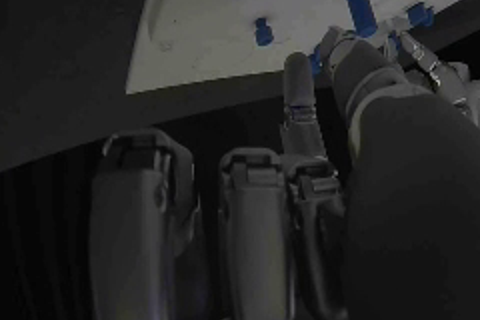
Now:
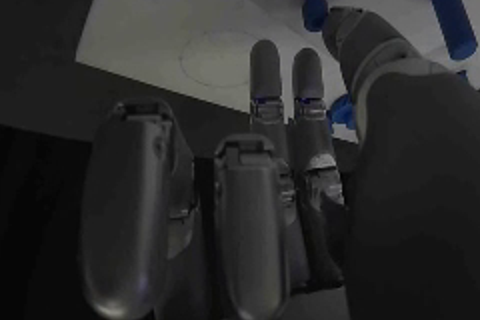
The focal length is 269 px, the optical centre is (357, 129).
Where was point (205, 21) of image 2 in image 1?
[203, 45]
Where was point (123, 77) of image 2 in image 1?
[160, 87]
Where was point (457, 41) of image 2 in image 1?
[362, 25]
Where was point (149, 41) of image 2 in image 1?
[172, 67]
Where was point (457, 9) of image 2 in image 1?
[360, 0]
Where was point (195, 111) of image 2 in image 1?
[214, 85]
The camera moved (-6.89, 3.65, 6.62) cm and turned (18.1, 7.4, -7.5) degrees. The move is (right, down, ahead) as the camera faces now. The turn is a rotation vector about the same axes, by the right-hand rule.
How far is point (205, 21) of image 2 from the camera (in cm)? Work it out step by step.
Match in image 1: (203, 45)
Lens distortion: too large to triangulate
Depth ≈ 13.2 cm
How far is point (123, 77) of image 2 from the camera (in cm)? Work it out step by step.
Match in image 1: (160, 87)
Lens distortion: too large to triangulate
Depth ≈ 14.4 cm
